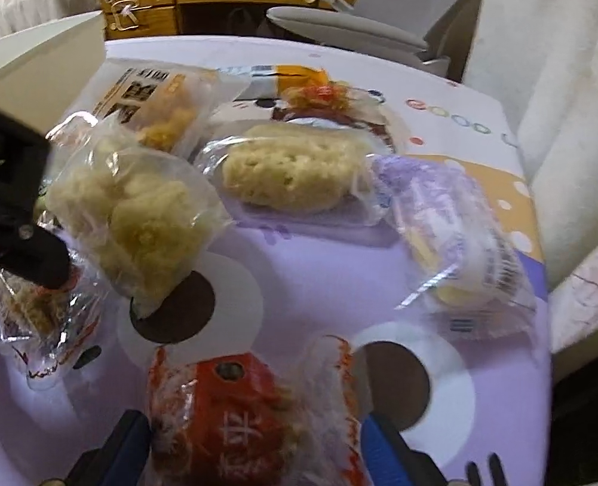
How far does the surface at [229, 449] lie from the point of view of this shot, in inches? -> approximately 3.8 inches
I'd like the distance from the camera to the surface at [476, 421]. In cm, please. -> approximately 13.3 centimetres
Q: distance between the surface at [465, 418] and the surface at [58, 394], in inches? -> approximately 7.1 inches
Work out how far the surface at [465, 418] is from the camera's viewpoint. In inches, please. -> approximately 5.3 inches
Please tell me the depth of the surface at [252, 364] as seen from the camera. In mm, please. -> approximately 122 millimetres
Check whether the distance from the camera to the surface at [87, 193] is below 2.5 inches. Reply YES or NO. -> NO
